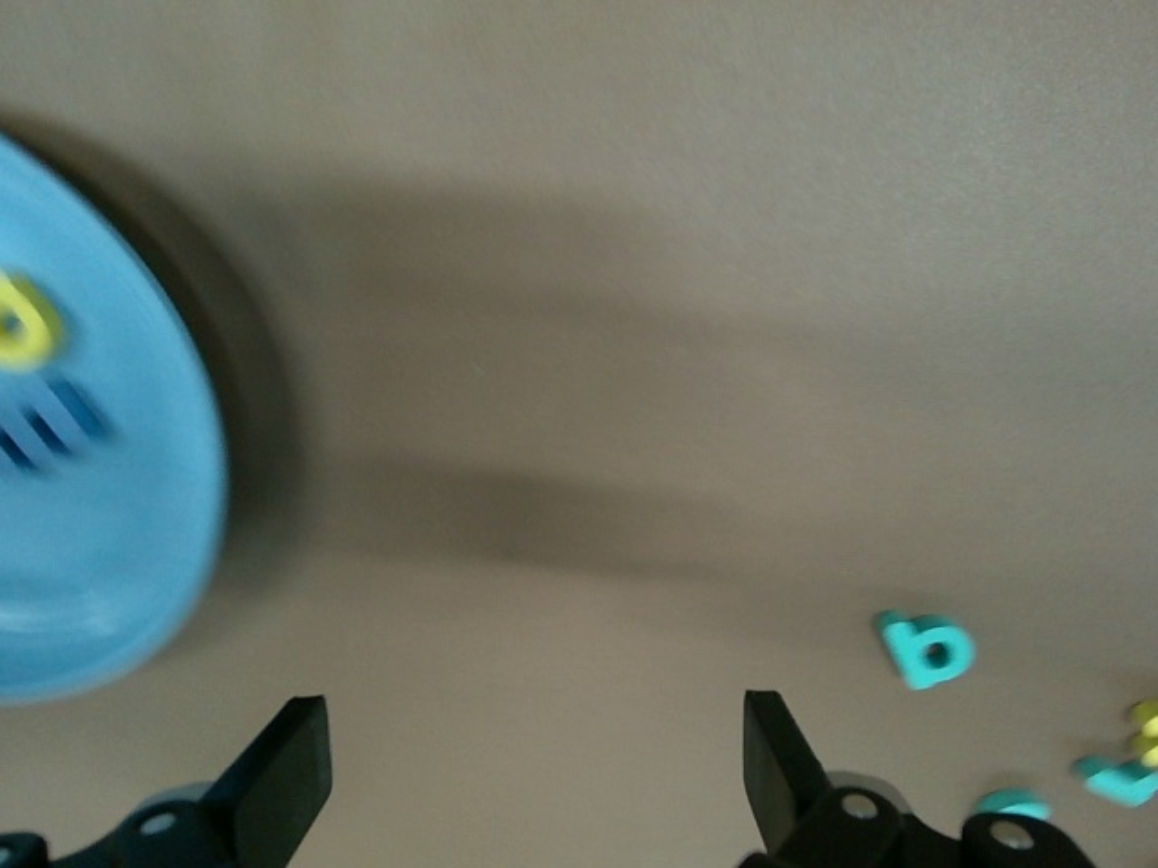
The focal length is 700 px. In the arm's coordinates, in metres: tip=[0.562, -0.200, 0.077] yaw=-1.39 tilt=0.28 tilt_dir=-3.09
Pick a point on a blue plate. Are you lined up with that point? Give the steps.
Blue plate: pixel (114, 487)
Spot straight below the gripper: (562, 535)
Error right in the image ≈ -0.152 m
Error up in the image ≈ 0.021 m
Image right, in the arm's axes = (cos(yaw), sin(yaw)) = (cos(-1.39), sin(-1.39)) = (0.180, -0.984)
Image up, in the arm's axes = (-sin(yaw), cos(yaw)) = (0.984, 0.180)
Move = error right · image right + error up · image up = -0.152 · (0.180, -0.984) + 0.021 · (0.984, 0.180) = (-0.007, 0.153) m
Target = tip + move = (0.562, -0.200) + (-0.007, 0.153) = (0.555, -0.047) m
Distance to move = √((-0.007)² + 0.153²) = 0.153 m
Lined up (within 0.02 m)? 0.153 ≥ 0.02, so no
